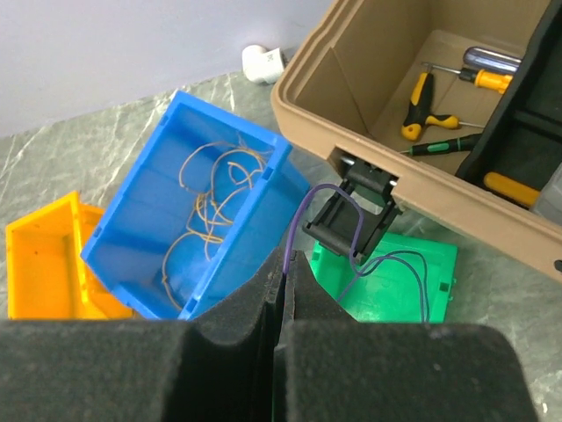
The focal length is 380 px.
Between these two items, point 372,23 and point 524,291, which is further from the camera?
point 524,291

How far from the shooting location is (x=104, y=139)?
0.599 metres

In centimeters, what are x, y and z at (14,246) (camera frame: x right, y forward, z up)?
(-33.8, 50.0, -4.5)

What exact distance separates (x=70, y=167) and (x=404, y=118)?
0.506 m

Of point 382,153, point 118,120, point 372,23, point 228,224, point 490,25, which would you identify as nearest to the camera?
point 382,153

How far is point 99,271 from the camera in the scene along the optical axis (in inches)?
16.66

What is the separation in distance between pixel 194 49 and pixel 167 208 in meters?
0.214

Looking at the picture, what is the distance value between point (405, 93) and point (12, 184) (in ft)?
2.086

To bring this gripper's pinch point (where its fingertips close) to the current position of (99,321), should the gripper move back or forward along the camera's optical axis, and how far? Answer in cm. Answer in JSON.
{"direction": "back", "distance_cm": 11.4}

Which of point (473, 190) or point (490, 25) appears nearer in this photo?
point (473, 190)

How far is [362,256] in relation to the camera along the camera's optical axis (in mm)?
259

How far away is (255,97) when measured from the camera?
0.511 metres

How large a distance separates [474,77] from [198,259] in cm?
37.7

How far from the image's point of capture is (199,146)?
17.90 inches

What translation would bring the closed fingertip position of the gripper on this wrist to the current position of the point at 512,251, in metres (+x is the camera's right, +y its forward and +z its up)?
(0.126, 0.054, -0.005)

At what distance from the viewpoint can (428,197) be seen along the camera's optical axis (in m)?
0.227

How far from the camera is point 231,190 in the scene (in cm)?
47.9

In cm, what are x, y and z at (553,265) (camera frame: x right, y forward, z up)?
(14.6, 19.4, -2.9)

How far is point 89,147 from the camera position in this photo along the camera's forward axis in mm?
607

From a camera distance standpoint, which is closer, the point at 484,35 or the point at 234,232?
the point at 234,232

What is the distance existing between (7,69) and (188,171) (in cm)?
31.5

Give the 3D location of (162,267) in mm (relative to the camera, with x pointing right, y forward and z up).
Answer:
(-148, 489, -71)

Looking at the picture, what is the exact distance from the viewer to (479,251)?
36.5cm

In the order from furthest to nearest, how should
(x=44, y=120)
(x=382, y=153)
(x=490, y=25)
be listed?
1. (x=44, y=120)
2. (x=490, y=25)
3. (x=382, y=153)

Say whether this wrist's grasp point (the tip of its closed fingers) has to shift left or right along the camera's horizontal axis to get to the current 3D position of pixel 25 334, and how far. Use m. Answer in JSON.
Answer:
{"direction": "left", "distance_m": 0.025}

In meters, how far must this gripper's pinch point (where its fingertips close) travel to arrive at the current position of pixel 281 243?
0.295

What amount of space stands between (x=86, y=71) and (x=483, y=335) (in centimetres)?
62.0
